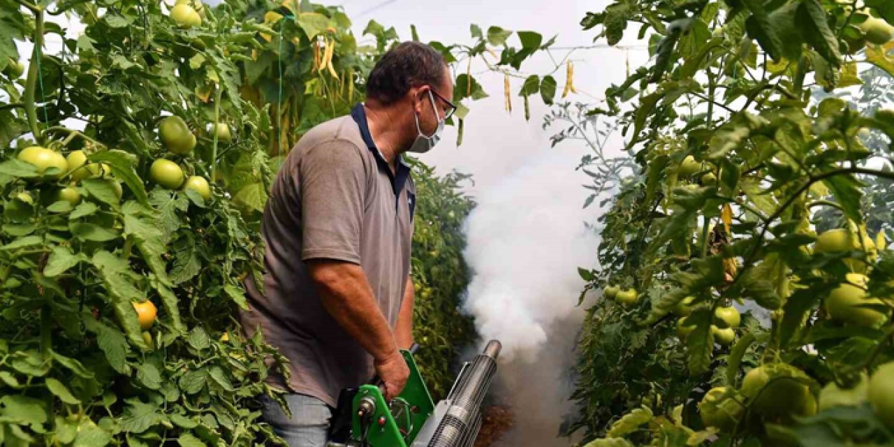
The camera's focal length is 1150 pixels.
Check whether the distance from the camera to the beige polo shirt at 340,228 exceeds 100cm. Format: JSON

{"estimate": true}

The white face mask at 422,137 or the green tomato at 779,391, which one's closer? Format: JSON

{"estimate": "green tomato"}

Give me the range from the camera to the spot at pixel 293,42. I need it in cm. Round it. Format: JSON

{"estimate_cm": 290}

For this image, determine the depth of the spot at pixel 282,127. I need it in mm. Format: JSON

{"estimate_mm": 3021}

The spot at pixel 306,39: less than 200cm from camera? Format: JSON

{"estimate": false}

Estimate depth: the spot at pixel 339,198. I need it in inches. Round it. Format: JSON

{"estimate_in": 82}

